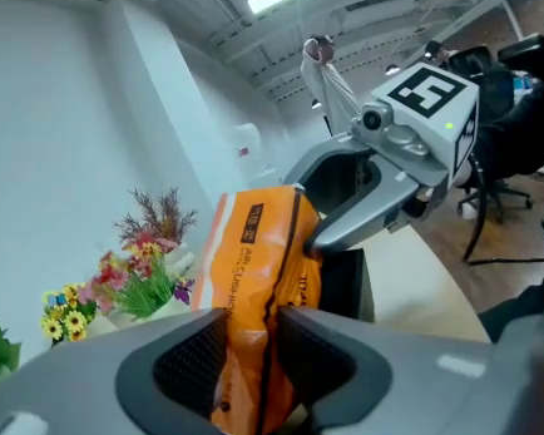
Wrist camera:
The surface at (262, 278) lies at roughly 93 mm from the camera.
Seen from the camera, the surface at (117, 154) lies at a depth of 766 mm.
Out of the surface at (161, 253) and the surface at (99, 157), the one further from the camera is the surface at (99, 157).
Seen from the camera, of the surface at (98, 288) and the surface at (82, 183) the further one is the surface at (82, 183).
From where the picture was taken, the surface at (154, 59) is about 809 mm away.
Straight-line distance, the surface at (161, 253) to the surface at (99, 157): 834 mm.
